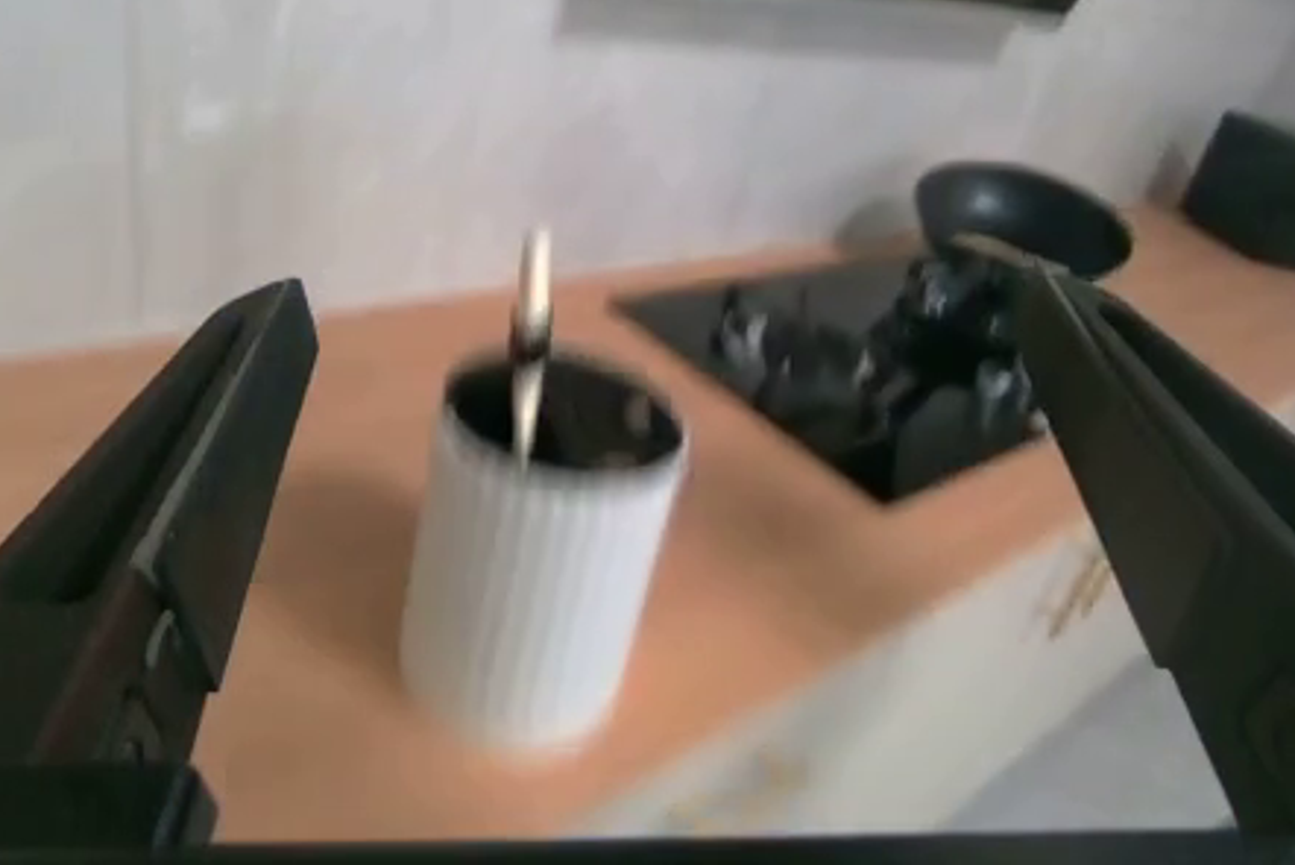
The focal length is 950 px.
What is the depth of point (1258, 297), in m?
1.476
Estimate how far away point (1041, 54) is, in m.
1.459
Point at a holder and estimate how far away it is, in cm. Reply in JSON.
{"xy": [537, 579], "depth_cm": 49.6}
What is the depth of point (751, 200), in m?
1.286
